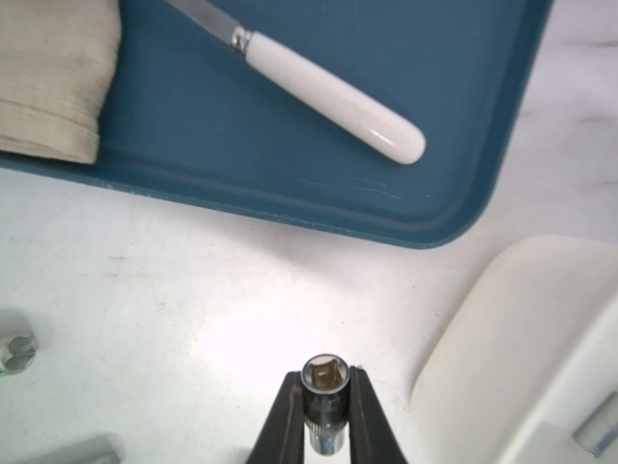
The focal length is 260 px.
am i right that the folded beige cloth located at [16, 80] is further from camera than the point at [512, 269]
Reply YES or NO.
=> NO.
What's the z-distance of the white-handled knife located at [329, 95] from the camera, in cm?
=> Roughly 10.1 cm.
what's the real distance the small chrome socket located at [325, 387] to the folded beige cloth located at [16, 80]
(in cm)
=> ~13.0 cm
